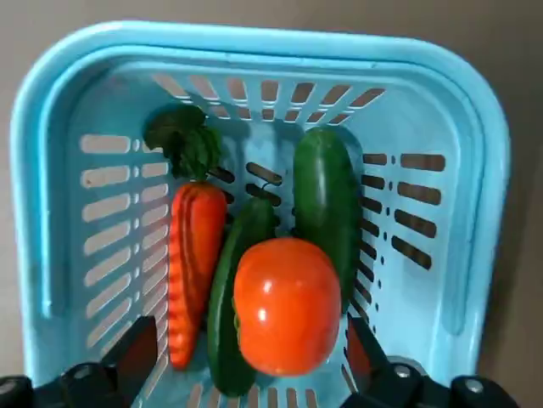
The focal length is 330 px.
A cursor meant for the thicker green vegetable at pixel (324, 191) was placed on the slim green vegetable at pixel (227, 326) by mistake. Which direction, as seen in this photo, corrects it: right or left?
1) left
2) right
2)
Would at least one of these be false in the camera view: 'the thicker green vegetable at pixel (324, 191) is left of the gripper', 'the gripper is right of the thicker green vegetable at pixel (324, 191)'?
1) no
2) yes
2)
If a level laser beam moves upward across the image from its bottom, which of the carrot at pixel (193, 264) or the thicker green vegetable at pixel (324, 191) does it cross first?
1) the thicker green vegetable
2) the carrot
2)
